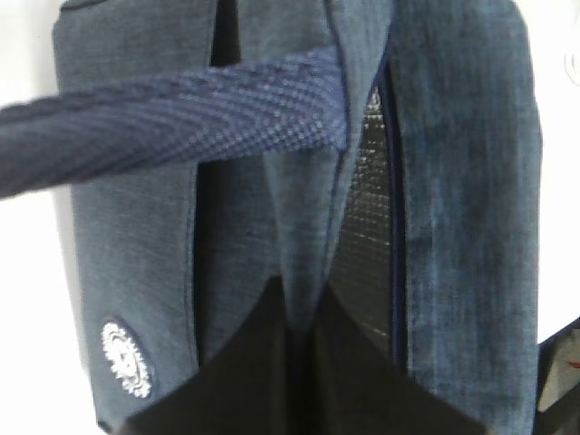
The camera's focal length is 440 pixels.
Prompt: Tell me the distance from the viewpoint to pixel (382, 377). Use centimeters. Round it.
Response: 7 centimeters

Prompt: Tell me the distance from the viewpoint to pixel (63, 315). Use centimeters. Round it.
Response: 30 centimeters

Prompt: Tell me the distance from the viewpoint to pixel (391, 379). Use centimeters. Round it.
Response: 7 centimeters

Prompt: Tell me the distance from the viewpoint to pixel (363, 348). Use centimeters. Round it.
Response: 8 centimeters

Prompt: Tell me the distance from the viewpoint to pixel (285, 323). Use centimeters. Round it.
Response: 9 centimeters

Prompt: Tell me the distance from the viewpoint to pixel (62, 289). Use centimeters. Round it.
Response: 30 centimeters

